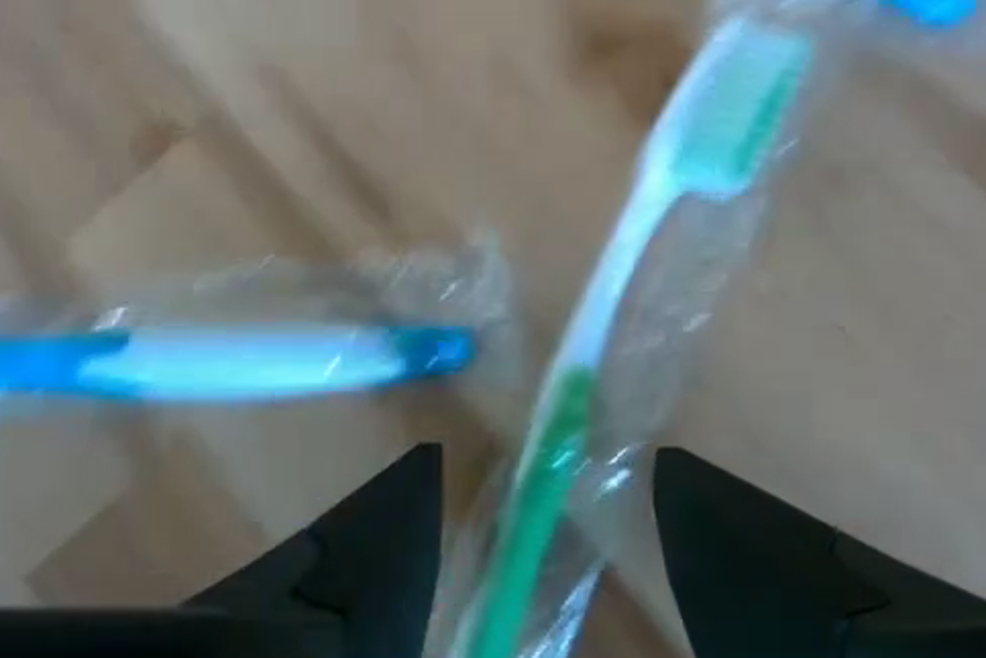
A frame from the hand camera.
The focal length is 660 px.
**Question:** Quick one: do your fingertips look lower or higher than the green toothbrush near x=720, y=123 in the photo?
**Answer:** In the photo, the fingertips appear lower than the green toothbrush near x=720, y=123.

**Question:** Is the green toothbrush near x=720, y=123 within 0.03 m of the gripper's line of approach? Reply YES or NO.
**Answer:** NO.

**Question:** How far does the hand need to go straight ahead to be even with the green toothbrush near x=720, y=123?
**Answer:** The green toothbrush near x=720, y=123 is 30 mm ahead.

